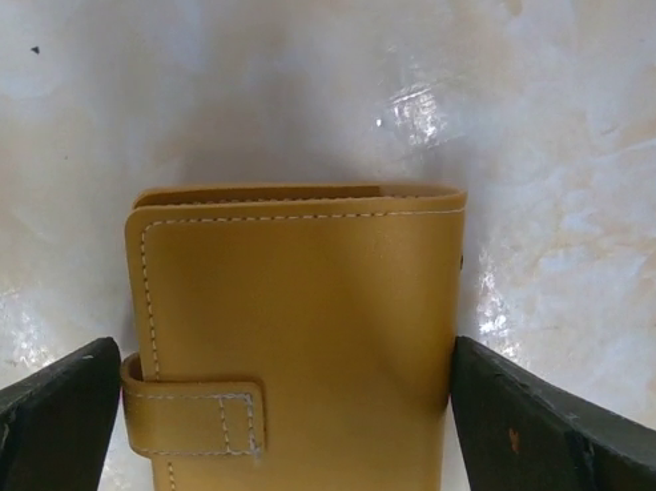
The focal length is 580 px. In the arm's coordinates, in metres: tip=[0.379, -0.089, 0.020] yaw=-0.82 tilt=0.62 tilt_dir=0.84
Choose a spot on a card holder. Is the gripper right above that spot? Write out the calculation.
Card holder: pixel (296, 276)
Where the gripper would land: (283, 349)
Gap right in the image ≈ 0.004 m
Gap up in the image ≈ 0.025 m
Image right, in the arm's axes = (cos(yaw), sin(yaw)) = (cos(-0.82), sin(-0.82)) = (0.682, -0.731)
Image up, in the arm's axes = (-sin(yaw), cos(yaw)) = (0.731, 0.682)
Move = gap right × image right + gap up × image up = 0.004 × (0.682, -0.731) + 0.025 × (0.731, 0.682) = (0.021, 0.014) m
Goal = tip + move = (0.379, -0.089) + (0.021, 0.014) = (0.400, -0.075) m
Length of the move = √(0.021² + 0.014²) = 0.025 m
Lined up (within 0.02 m)? 0.025 ≥ 0.02, so no
